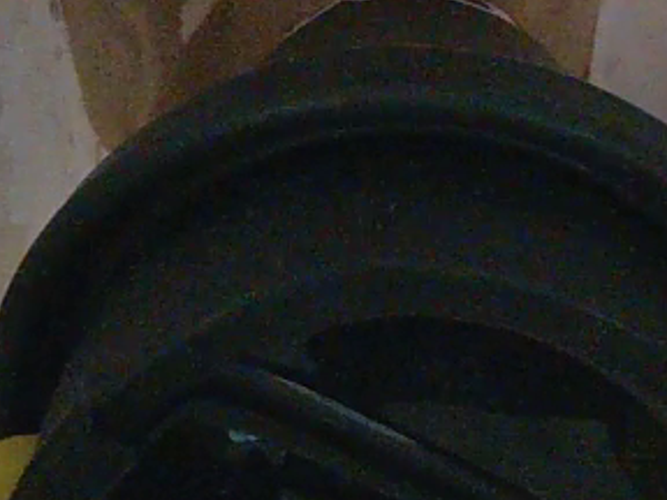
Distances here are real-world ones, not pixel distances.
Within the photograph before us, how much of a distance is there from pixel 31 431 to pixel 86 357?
2.4 cm

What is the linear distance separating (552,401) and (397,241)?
0.056 feet

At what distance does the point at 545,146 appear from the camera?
0.07 meters

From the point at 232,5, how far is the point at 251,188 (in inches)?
4.28

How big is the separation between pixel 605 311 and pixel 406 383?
0.62 inches

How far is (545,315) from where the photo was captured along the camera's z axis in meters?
0.07

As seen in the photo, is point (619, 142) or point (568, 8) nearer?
point (619, 142)

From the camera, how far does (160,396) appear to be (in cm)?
6.9

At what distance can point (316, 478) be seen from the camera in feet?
0.24

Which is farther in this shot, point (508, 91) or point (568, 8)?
point (568, 8)

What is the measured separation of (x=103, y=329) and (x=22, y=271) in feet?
0.04

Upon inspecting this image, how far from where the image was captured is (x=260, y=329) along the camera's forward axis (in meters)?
0.07

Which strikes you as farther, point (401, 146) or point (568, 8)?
point (568, 8)

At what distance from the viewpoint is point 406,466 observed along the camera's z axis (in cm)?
7.0

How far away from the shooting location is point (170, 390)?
69 mm

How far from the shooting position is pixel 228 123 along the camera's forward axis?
0.249 feet

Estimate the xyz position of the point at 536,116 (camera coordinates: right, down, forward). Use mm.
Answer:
(17, -11, 73)

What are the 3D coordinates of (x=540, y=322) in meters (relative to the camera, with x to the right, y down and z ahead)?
(0.015, 0.005, 0.065)

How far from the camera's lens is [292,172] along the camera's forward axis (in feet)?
0.25

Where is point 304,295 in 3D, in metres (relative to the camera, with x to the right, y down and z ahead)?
(-0.002, 0.003, 0.065)

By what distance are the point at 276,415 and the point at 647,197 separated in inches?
1.40
